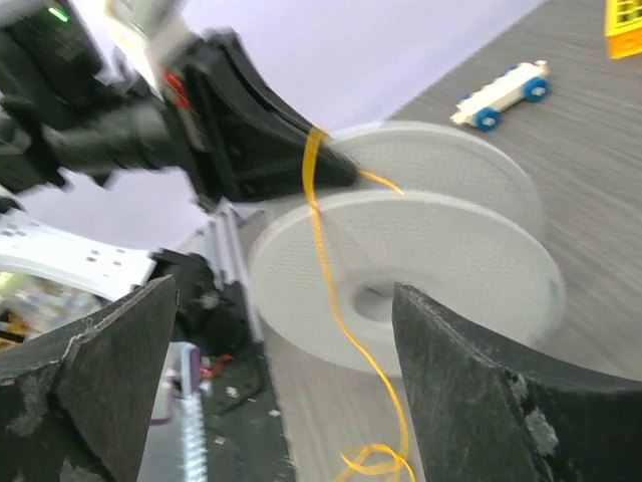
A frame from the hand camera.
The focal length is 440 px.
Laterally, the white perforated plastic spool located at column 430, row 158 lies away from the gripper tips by 9.0 centimeters to the right.
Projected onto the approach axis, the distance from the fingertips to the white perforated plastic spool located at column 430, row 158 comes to 13.1 centimeters.
